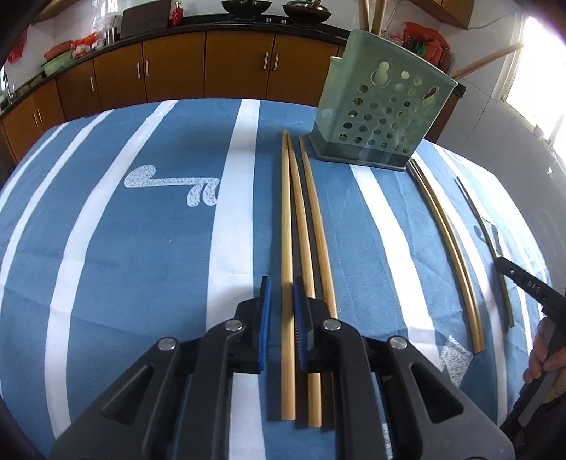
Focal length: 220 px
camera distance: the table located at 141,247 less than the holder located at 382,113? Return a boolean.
True
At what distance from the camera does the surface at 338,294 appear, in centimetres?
Looks like 13 centimetres.
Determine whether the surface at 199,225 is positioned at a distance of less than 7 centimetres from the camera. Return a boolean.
False
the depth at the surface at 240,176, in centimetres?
Roughly 18 centimetres from the viewpoint.
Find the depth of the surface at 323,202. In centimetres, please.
The surface at 323,202 sits about 18 centimetres away.
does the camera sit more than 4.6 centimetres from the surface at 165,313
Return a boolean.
True
